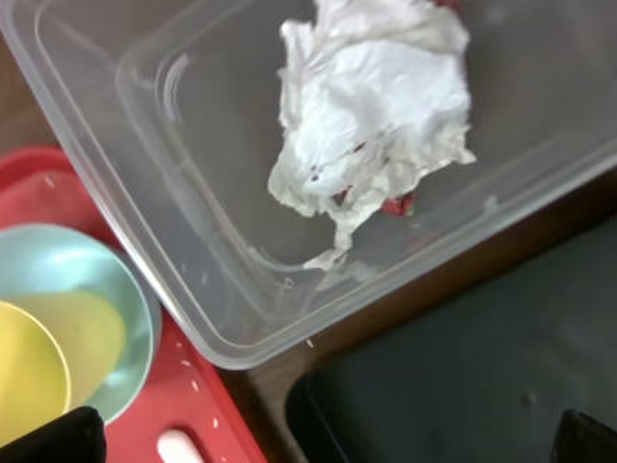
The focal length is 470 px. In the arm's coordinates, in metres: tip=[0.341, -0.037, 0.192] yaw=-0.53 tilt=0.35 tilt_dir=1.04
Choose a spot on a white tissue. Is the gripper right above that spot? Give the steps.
White tissue: at (376, 96)
Where the gripper would land: (329, 324)
Error right in the picture ≈ 0.024 m
Error up in the picture ≈ 0.106 m
Picture right, in the arm's axes = (cos(yaw), sin(yaw)) = (cos(-0.53), sin(-0.53)) = (0.863, -0.506)
Picture up, in the arm's axes = (-sin(yaw), cos(yaw)) = (0.506, 0.863)
Move = error right × picture right + error up × picture up = 0.024 × (0.863, -0.506) + 0.106 × (0.506, 0.863) = (0.074, 0.079) m
Goal = tip + move = (0.341, -0.037) + (0.074, 0.079) = (0.415, 0.042) m
Distance to move = √(0.074² + 0.079²) = 0.108 m
Lined up (within 0.02 m)? 0.108 ≥ 0.02, so no
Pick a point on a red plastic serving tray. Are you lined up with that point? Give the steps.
Red plastic serving tray: at (25, 188)
Where the gripper would land: (329, 324)
Error right in the picture ≈ -0.192 m
Error up in the picture ≈ 0.063 m
Picture right, in the arm's axes = (cos(yaw), sin(yaw)) = (cos(-0.53), sin(-0.53)) = (0.863, -0.506)
Picture up, in the arm's axes = (-sin(yaw), cos(yaw)) = (0.506, 0.863)
Move = error right × picture right + error up × picture up = -0.192 × (0.863, -0.506) + 0.063 × (0.506, 0.863) = (-0.134, 0.152) m
Goal = tip + move = (0.341, -0.037) + (-0.134, 0.152) = (0.207, 0.115) m
Distance to move = √((-0.134)² + 0.152²) = 0.203 m
Lined up (within 0.02 m)? 0.203 ≥ 0.02, so no
